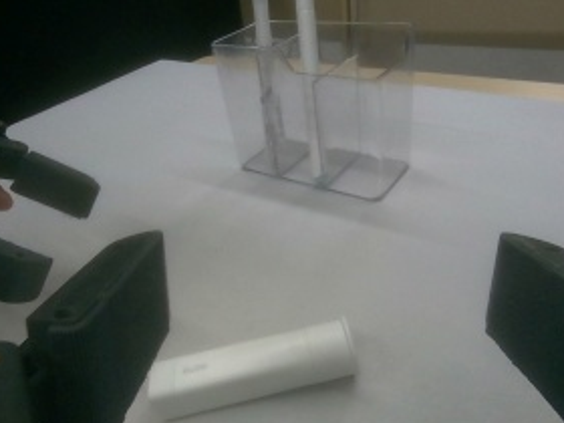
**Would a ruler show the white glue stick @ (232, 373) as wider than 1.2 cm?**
yes

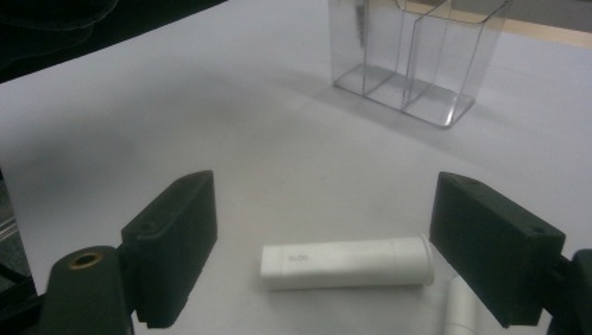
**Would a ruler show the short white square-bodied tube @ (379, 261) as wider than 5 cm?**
no

